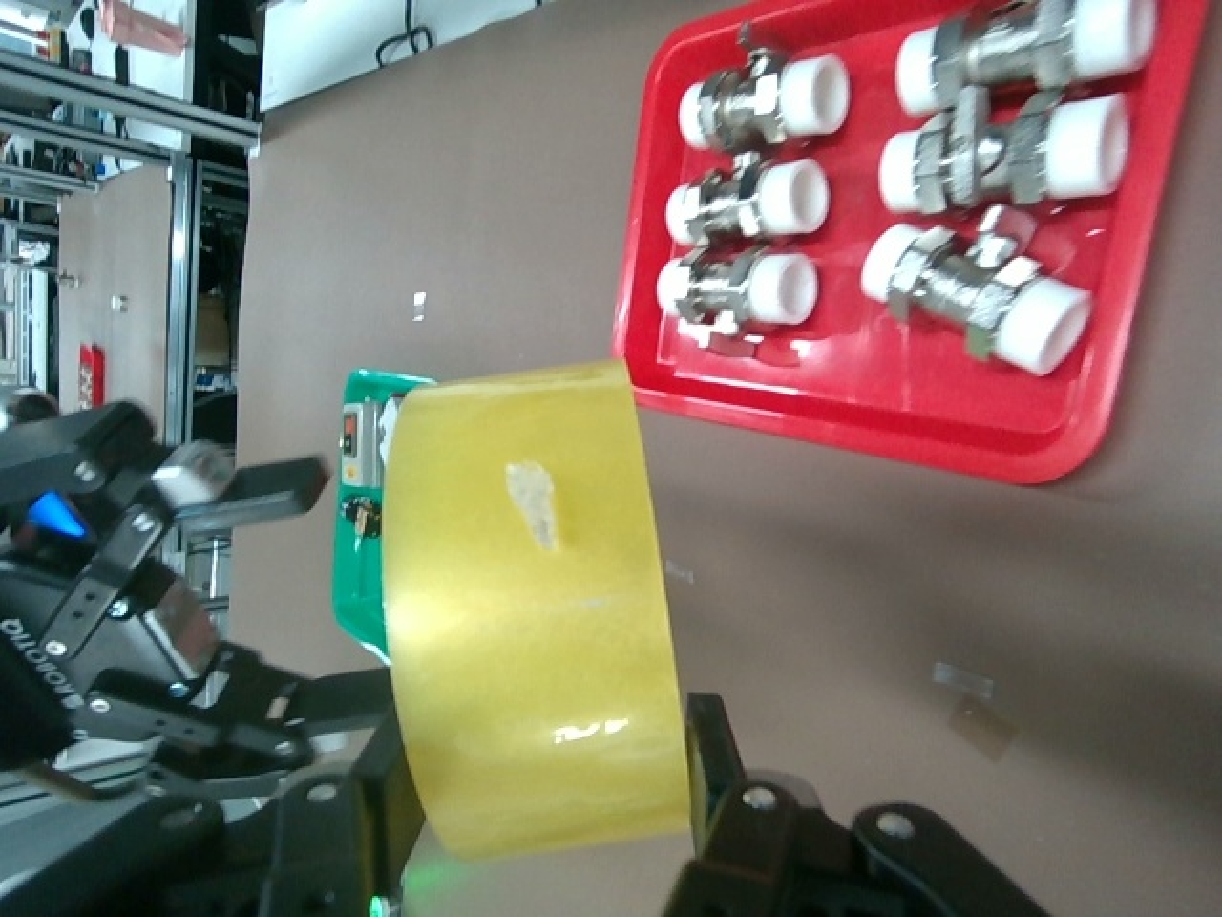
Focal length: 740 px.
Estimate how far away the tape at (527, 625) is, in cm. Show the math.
Physical size ≈ 9.1 cm
Edge pixels: (493, 380), (558, 847)
Apparent size = √((558 - 493)² + (847 - 380)²) = 472 px
Distance from the camera = focal length × physical size / apparent size = 740 × 9.1 / 472 = 14.3 cm
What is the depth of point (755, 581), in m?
0.500
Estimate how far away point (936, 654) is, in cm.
40.8
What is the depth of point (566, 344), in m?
0.648
